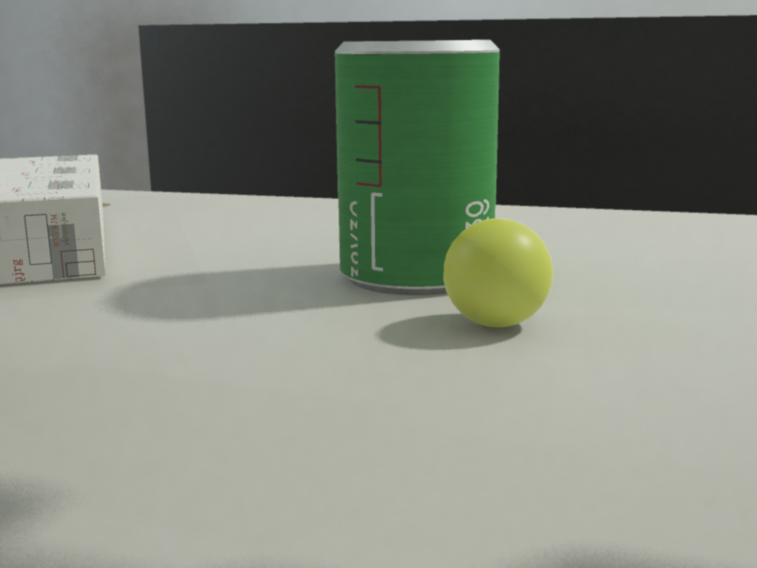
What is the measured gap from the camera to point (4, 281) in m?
0.42

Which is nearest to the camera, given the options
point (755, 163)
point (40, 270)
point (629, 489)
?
point (629, 489)

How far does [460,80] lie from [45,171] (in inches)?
10.20

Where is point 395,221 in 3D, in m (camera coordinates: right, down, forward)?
(0.008, -0.027, 0.389)

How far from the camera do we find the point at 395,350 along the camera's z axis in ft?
1.08

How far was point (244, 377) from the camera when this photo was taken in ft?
1.00

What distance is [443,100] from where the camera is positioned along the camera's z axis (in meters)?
0.38

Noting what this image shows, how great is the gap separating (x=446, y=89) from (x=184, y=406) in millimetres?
177

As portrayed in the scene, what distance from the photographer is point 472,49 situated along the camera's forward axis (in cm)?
37.7

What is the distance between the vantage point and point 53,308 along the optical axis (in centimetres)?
38.6

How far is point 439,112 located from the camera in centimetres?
37.6

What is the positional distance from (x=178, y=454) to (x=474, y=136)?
7.97 inches

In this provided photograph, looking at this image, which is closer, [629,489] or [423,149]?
[629,489]

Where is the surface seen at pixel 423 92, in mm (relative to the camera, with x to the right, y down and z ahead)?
(19, -80, 373)

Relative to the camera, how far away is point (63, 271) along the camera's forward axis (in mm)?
426

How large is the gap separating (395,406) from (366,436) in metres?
0.02

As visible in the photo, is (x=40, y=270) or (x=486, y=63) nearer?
(x=486, y=63)
